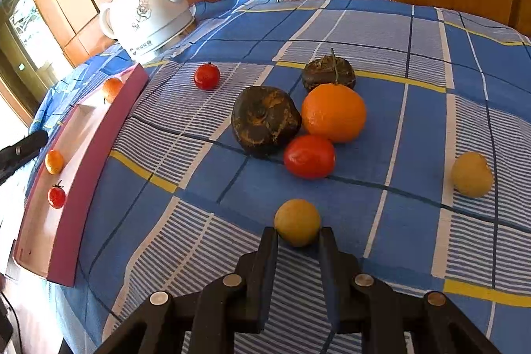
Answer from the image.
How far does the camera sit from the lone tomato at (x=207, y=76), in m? 0.216
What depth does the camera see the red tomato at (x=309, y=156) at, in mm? 138
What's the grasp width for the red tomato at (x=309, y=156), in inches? 1.2
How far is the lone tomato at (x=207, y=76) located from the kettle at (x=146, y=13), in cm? 23.7
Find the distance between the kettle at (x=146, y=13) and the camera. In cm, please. 27.8
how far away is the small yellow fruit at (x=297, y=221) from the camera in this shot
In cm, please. 11.4
